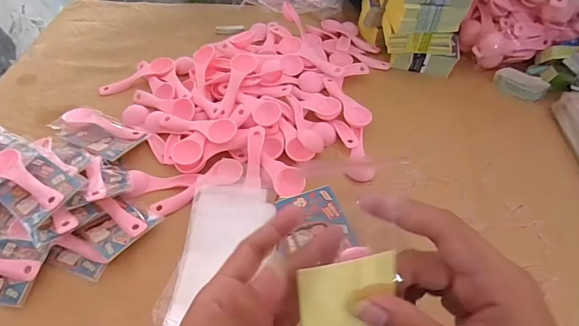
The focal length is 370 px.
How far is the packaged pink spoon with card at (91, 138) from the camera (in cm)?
46.8
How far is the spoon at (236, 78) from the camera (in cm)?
49.5
